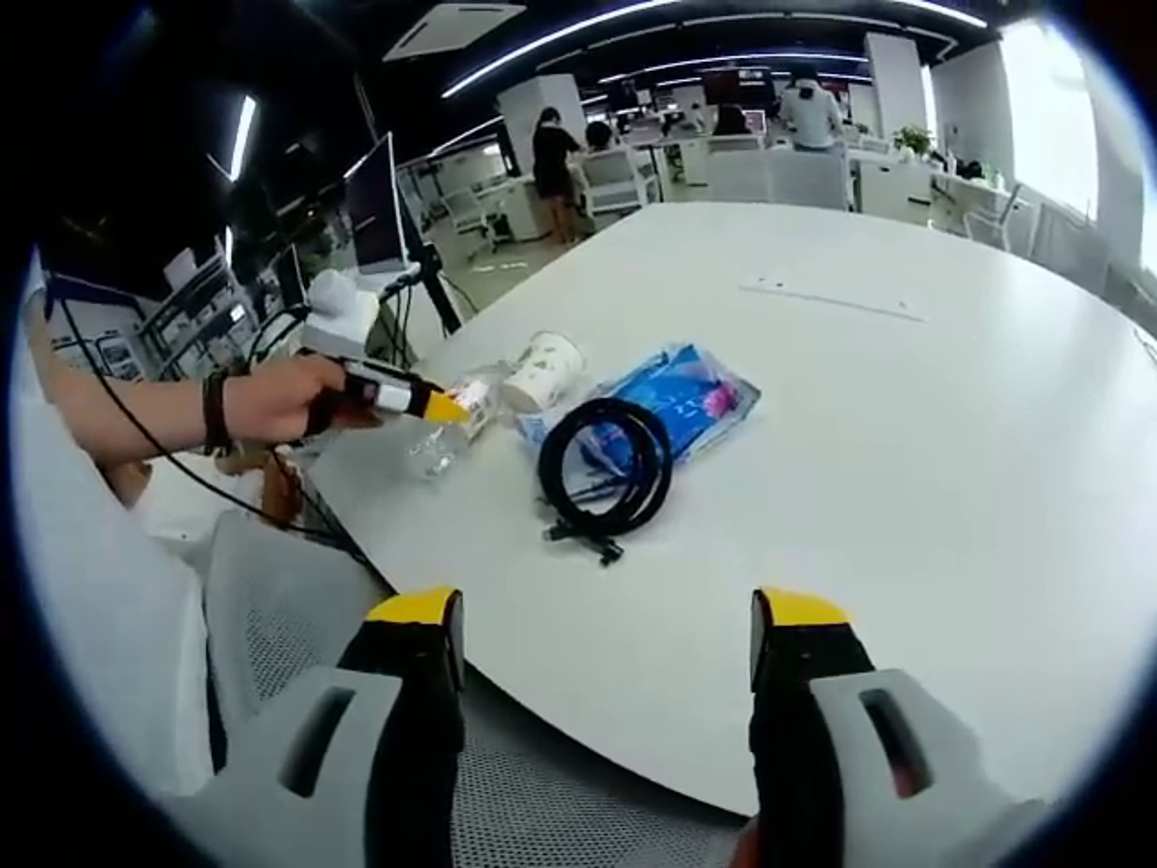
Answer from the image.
What is the longest dimension of the white paper cup seen at (x=552, y=362)? Give it in mm. Just the number. 92
How far should the jaws open to grab the white paper cup seen at (x=552, y=362)? Give it in mm. Just the number. 55
what is distance of the white paper cup seen at (x=552, y=362) to the camera
Give it in mm. Just the number. 391
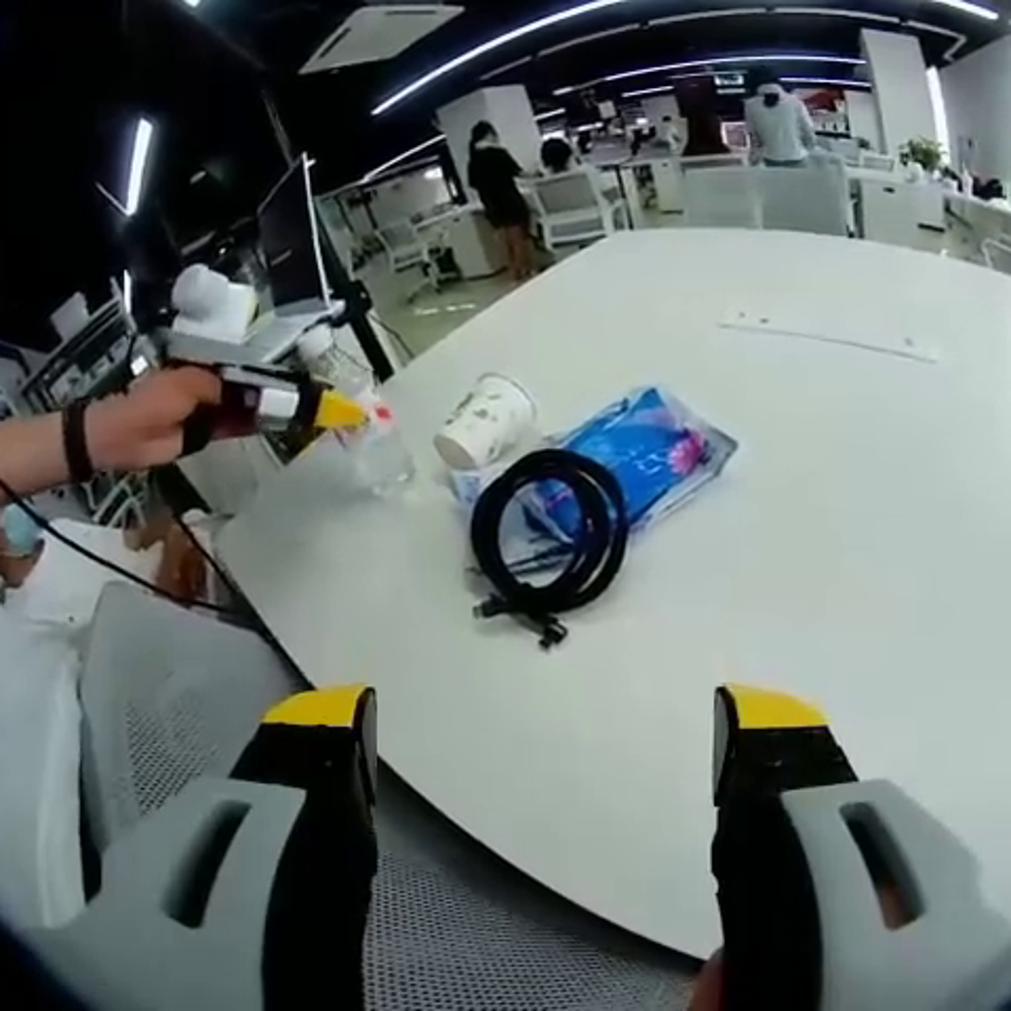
what is distance of the white paper cup seen at (x=496, y=411) to the camera
Give it in mm. Just the number. 391
